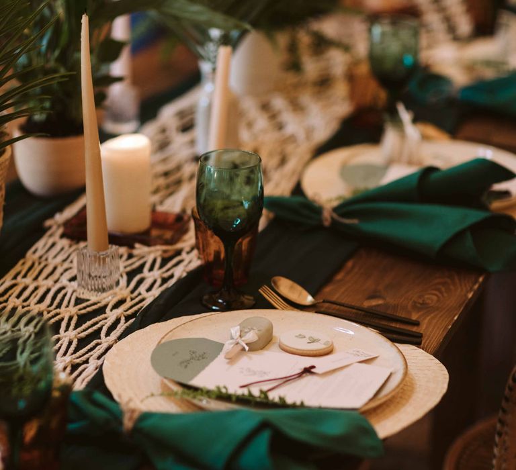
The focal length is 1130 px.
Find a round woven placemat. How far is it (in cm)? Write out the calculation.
Position in the image: (152, 389)
Endpoints: (103, 367), (442, 394)
Apparent size = √((442 − 103)² + (394 − 367)²) = 340 px
True size ≈ 32.6 cm
Distance from the camera = focal length × true size ÷ apparent size = 1130 × 32.6 ÷ 340 = 108.3 cm
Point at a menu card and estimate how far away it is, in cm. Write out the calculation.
Position in the image: (306, 387)
Endpoints: (189, 381), (383, 381)
Apparent size = 383 − 189 = 194 px
True size ≈ 18.5 cm
Distance from the camera = focal length × true size ÷ apparent size = 1130 × 18.5 ÷ 194 = 107.8 cm
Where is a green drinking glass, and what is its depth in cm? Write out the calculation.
Position in the image: (230, 212)
Endpoints: (228, 309), (230, 149)
Apparent size = √((230 − 228)² + (309 − 149)²) = 160 px
True size ≈ 17.2 cm
Distance from the camera = focal length × true size ÷ apparent size = 1130 × 17.2 ÷ 160 = 121.5 cm
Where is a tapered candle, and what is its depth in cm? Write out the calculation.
Position in the image: (93, 150)
Endpoints: (82, 15), (99, 251)
Apparent size = √((99 − 82)² + (251 − 15)²) = 237 px
True size ≈ 26.1 cm
Distance from the camera = focal length × true size ÷ apparent size = 1130 × 26.1 ÷ 237 = 124.4 cm
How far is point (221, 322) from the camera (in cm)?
118.0
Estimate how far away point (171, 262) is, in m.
1.394
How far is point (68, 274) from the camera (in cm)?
134.2
